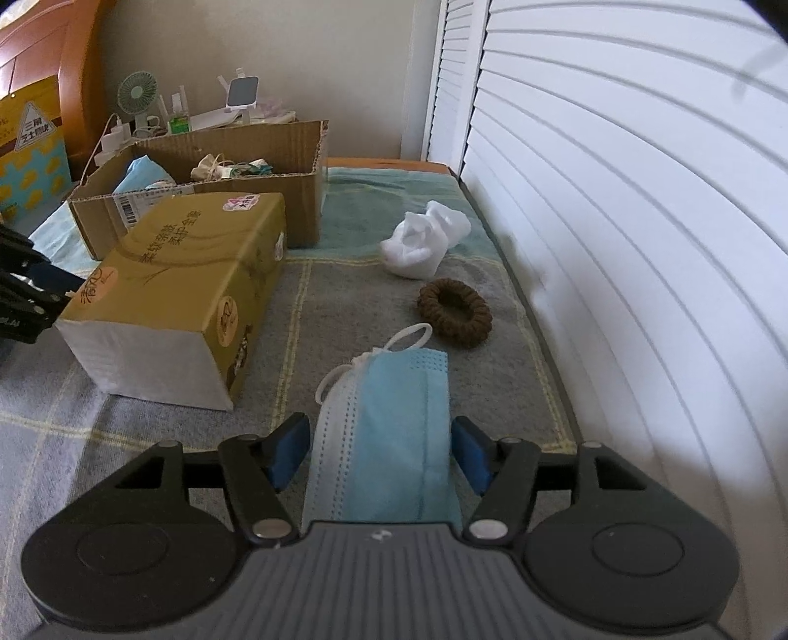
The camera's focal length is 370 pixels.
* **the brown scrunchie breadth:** 1.8 in
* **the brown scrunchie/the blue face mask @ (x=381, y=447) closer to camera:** The blue face mask
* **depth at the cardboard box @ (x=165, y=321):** 5.3 in
